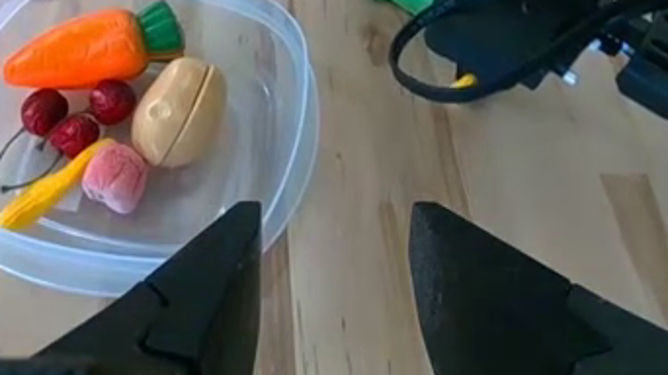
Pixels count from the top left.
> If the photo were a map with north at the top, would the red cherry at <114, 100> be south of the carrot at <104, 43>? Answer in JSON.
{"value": "yes"}
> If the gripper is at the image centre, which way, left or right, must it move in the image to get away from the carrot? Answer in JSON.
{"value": "right"}
